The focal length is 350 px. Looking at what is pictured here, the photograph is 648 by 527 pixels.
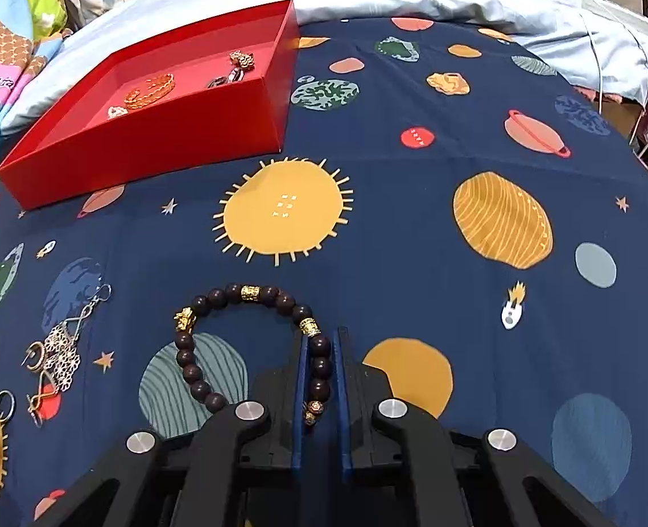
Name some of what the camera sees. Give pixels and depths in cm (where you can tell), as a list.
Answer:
- tray (160, 146): 19.2 cm
- bed (432, 272): 14.1 cm
- bead bracelet (251, 345)

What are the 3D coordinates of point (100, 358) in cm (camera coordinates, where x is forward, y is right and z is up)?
(13.8, -10.5, -4.5)

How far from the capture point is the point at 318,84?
25.2 centimetres

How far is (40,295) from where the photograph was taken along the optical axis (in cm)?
16.7

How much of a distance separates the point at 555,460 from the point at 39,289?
27.8 centimetres

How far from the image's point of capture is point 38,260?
0.611ft

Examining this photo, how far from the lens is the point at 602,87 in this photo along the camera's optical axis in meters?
0.33

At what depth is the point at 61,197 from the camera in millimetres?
217

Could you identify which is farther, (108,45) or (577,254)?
(108,45)

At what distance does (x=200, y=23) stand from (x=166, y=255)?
31.4 cm

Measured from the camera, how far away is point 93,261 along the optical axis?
0.576 ft

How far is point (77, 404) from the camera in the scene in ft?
0.41

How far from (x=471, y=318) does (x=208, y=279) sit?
0.374 feet

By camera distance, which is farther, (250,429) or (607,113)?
(607,113)

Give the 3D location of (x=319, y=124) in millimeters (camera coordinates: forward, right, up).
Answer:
(215, -3, 89)

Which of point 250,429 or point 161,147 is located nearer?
point 250,429

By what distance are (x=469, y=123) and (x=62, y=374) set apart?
0.28 metres

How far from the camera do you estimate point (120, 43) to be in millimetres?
403
